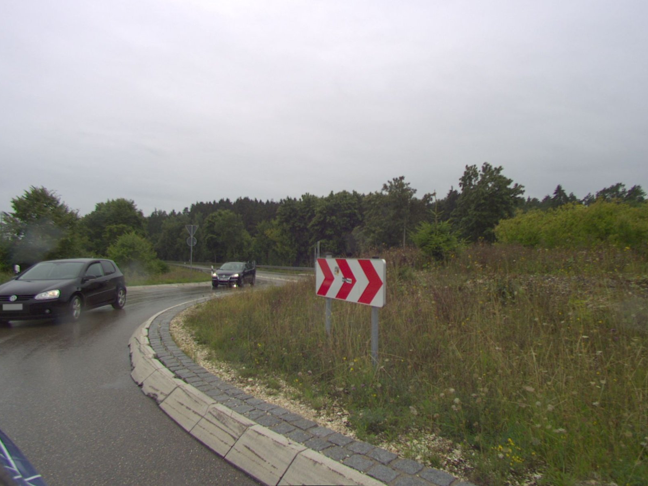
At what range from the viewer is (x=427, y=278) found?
4.18 m

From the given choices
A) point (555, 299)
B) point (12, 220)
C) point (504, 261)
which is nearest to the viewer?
point (555, 299)

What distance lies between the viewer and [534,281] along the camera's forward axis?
6.66 m

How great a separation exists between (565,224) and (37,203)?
999 inches

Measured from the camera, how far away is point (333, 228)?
2281 inches

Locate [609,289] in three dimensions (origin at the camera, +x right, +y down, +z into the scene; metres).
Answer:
(4.07, 0.65, 5.81)

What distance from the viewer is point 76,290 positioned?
9.55 m

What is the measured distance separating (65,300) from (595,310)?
1016 cm

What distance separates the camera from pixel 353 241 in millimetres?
62864

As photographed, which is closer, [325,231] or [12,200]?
[12,200]

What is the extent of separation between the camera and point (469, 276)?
7123 mm

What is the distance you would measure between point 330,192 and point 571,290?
54.1 meters

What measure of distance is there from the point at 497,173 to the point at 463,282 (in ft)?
122

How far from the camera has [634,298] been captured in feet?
17.4

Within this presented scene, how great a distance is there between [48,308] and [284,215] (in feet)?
184

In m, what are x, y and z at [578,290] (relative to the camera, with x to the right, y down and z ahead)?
(3.77, 0.68, 6.01)

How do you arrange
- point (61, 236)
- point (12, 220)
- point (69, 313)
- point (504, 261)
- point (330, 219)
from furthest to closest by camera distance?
point (330, 219), point (61, 236), point (12, 220), point (69, 313), point (504, 261)

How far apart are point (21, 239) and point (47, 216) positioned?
233 cm

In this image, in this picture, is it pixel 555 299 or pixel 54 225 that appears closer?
pixel 555 299

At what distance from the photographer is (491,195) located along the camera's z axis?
1523 inches

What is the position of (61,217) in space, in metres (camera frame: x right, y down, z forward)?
(-14.50, -1.39, 22.18)

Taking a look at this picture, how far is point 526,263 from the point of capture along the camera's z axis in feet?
25.4
